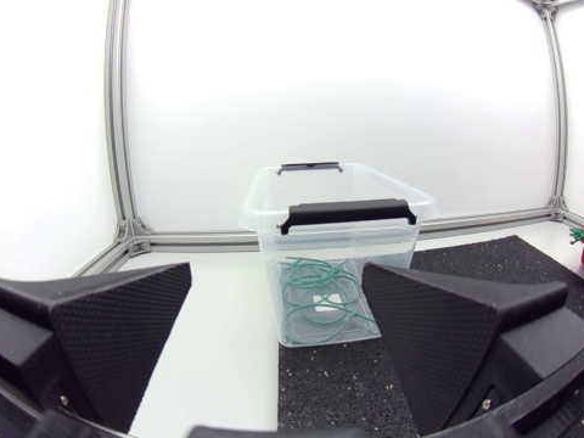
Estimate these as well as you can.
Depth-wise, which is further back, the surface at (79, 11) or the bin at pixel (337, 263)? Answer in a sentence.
I think the surface at (79, 11).
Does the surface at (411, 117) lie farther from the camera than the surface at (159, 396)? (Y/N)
Y.
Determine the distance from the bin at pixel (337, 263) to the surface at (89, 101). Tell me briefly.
Just about 58.2 centimeters.
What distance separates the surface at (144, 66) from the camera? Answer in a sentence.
It's roughly 51.1 centimeters from the lens.
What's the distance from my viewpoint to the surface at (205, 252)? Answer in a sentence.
I'd estimate 59.8 centimeters.
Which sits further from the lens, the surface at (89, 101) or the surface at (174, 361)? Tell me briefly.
the surface at (89, 101)
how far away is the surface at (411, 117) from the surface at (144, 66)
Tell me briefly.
65.1 centimeters
